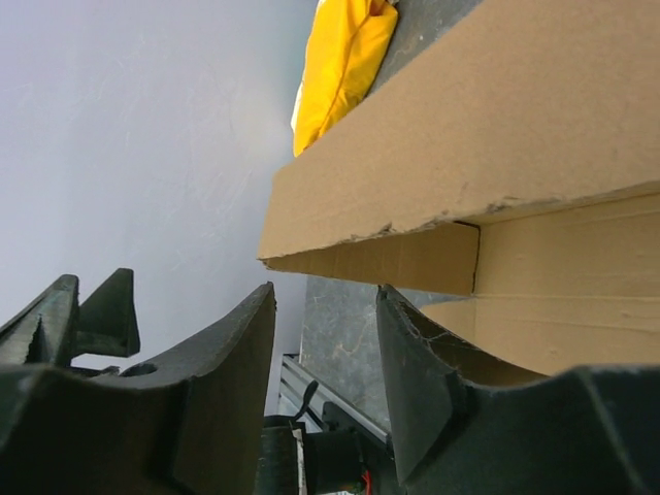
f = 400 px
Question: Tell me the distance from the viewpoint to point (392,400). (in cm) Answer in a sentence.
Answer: Seen from the camera, point (392,400) lies at a depth of 12.0 centimeters.

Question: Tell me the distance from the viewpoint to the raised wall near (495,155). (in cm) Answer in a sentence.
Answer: Seen from the camera, the raised wall near (495,155) lies at a depth of 9.5 centimeters.

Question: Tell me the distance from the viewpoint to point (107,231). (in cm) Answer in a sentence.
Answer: Seen from the camera, point (107,231) lies at a depth of 63.8 centimeters.

